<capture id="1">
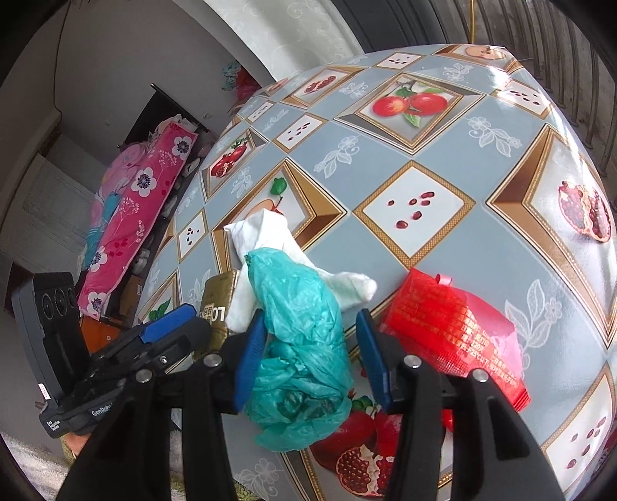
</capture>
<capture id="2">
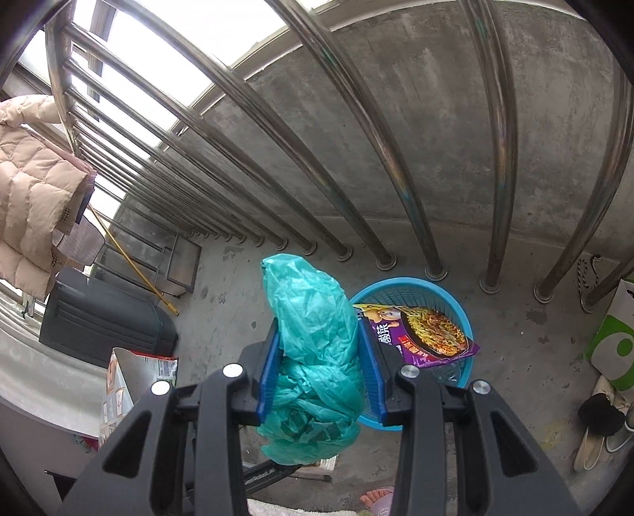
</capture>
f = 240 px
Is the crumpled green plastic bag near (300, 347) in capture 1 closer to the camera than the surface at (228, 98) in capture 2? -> Yes
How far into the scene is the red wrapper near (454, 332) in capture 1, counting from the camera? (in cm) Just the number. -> 8.6
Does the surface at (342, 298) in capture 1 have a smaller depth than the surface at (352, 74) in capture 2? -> Yes
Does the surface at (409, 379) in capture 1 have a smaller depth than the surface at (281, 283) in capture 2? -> Yes
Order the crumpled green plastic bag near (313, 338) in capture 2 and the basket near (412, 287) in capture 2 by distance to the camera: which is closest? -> crumpled green plastic bag
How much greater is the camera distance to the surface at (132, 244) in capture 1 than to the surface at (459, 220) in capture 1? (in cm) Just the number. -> 140.3
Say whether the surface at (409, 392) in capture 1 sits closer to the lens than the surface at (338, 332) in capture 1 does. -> Yes
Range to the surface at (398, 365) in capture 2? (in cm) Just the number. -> 8.2
